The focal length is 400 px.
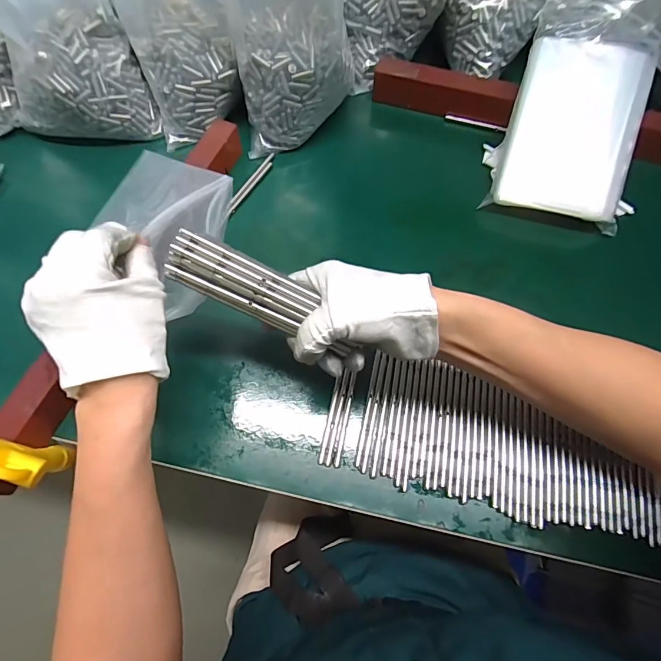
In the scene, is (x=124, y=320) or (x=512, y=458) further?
(x=512, y=458)

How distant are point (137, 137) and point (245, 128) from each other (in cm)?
12.3

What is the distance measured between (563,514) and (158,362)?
0.316 meters

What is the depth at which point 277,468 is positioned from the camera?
328 millimetres

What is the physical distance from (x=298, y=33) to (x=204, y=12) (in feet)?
0.399

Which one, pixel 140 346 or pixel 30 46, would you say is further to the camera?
pixel 30 46

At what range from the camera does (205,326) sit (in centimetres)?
43.3

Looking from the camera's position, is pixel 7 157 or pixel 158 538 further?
pixel 7 157

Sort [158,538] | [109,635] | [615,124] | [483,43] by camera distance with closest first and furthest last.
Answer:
[109,635]
[158,538]
[615,124]
[483,43]

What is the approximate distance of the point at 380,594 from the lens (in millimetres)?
362

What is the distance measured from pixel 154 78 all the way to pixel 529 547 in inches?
21.87

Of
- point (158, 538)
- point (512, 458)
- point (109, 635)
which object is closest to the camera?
point (109, 635)

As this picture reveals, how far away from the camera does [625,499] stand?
305mm

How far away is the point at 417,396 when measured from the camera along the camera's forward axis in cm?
34.5

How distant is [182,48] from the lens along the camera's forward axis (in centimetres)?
40.3

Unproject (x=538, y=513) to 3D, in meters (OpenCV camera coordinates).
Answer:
(0.160, 0.141, 0.304)

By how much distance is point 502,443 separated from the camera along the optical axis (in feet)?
1.071

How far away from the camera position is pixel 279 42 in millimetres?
386

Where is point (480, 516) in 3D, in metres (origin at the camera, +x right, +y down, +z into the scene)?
(0.117, 0.146, 0.309)

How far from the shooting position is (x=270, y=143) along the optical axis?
0.453 metres

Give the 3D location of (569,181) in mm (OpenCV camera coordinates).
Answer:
(234, -145, 396)

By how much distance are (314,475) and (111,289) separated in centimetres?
20.6

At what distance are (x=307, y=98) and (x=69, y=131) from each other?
27.5 centimetres
